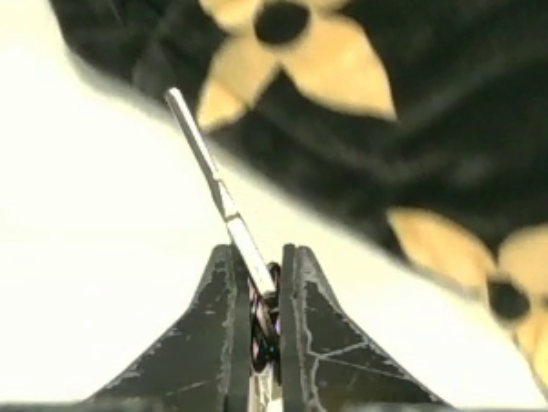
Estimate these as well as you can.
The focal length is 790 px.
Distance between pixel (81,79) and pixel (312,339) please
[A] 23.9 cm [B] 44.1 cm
[B]

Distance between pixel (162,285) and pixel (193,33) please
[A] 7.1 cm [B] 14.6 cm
[B]

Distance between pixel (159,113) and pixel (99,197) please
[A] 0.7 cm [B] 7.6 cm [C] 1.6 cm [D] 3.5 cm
[B]

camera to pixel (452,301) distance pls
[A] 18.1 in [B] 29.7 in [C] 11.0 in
[A]

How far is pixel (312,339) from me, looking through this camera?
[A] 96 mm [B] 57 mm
[A]

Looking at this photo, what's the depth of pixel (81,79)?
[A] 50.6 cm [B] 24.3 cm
[A]

